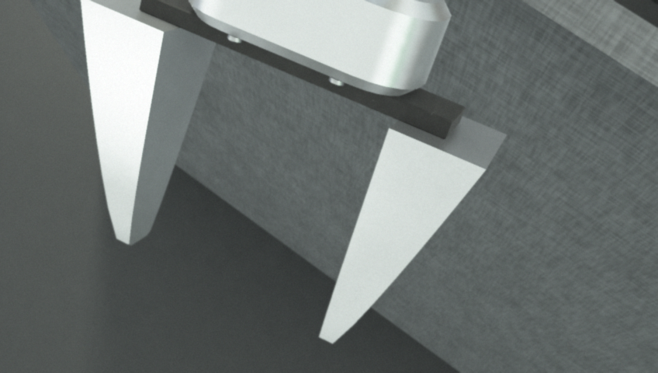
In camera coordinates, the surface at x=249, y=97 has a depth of 65.9 cm.
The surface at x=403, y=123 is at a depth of 25.6 cm.
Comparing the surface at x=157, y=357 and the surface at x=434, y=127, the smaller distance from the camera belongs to the surface at x=434, y=127.
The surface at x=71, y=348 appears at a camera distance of 108.9 cm.
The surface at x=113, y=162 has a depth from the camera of 28.9 cm.
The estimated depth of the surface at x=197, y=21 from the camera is 26.8 cm.
